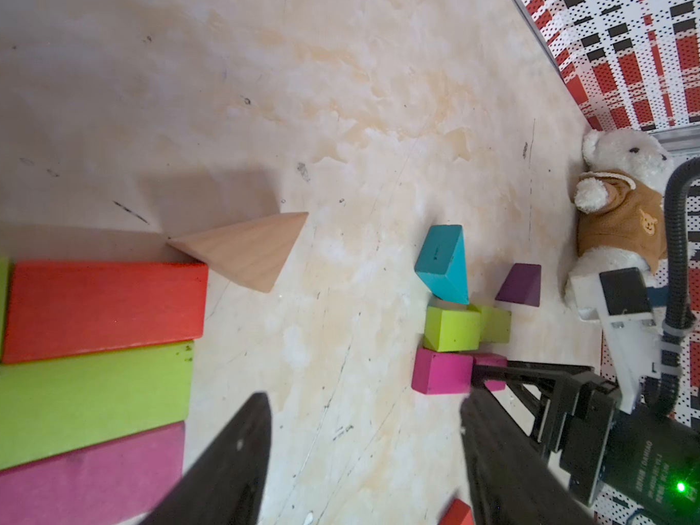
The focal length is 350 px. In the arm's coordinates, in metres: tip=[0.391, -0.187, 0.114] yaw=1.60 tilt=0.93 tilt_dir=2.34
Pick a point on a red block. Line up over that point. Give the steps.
Red block: at (103, 311)
Where the gripper would land: (221, 345)
Error right in the image ≈ -0.048 m
Error up in the image ≈ 0.021 m
Image right, in the arm's axes = (cos(yaw), sin(yaw)) = (cos(1.60), sin(1.60)) = (-0.029, 1.000)
Image up, in the arm's axes = (-sin(yaw), cos(yaw)) = (-1.000, -0.029)
Move = error right × image right + error up × image up = -0.048 × (-0.029, 1.000) + 0.021 × (-1.000, -0.029) = (-0.020, -0.049) m
Target = tip + move = (0.391, -0.187) + (-0.020, -0.049) = (0.371, -0.236) m
Distance to move = √((-0.020)² + (-0.049)²) = 0.053 m
Already lined up (within 0.02 m)? 0.053 ≥ 0.02, so no
